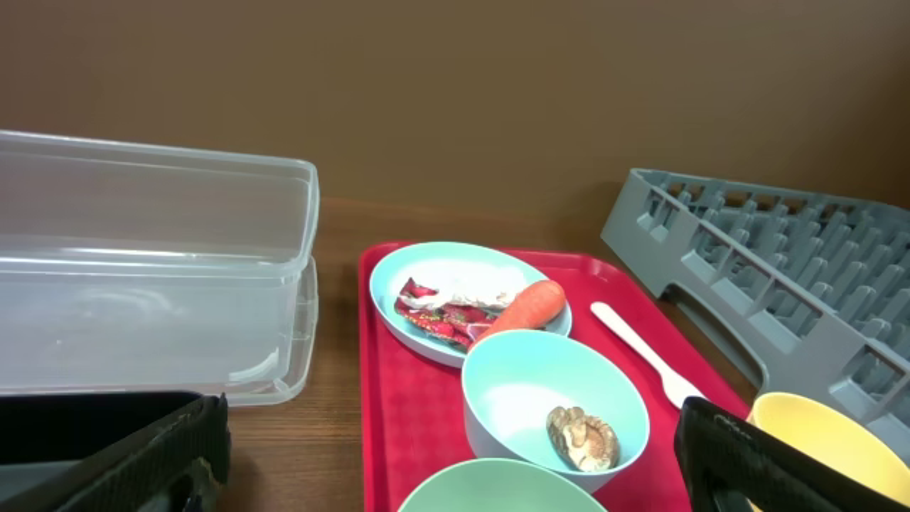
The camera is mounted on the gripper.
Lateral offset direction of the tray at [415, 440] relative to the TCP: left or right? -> Left.
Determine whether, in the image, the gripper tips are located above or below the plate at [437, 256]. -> Below.
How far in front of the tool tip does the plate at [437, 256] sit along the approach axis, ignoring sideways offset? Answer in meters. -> Approx. 0.364 m.
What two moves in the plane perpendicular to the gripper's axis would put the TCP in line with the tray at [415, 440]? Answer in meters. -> Left: 0.025 m, then down: 0.166 m.
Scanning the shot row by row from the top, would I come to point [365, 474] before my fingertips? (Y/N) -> N.
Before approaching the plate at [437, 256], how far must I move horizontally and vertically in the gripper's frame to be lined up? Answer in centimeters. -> Left: 2.0 cm, then down: 14.0 cm.
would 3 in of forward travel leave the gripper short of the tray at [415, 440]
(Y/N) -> Y.
